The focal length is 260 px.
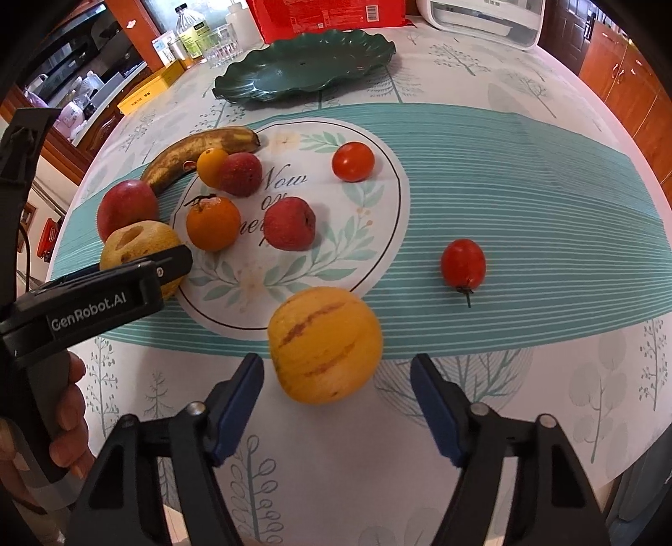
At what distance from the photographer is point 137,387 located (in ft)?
0.503

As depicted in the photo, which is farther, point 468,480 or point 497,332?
point 497,332

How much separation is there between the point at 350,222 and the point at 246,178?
82mm

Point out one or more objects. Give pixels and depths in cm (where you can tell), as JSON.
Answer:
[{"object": "yellow striped melon", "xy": [325, 344], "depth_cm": 9.2}, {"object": "empty dark green leaf plate", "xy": [306, 65]}]

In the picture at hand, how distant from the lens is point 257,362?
100 millimetres

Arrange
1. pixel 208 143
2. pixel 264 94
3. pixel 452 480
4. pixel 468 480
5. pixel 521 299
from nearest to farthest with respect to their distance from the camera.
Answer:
pixel 468 480
pixel 452 480
pixel 521 299
pixel 208 143
pixel 264 94

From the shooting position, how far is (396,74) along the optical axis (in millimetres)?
216

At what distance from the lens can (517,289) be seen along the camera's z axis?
13.2cm

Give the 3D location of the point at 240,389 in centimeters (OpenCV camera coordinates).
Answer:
(-3.4, 3.6, 8.1)

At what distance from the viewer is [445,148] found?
17.2 centimetres

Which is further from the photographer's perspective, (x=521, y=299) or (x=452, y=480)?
(x=521, y=299)

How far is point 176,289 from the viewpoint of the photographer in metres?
0.171

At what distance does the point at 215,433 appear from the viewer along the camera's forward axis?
60mm

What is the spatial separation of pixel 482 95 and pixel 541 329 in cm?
25.3

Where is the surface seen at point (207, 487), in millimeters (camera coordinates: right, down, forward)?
(-31, 47, 41)

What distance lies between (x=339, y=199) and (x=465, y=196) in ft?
0.295

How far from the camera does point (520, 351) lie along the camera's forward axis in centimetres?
12.2

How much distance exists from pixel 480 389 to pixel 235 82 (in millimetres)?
419
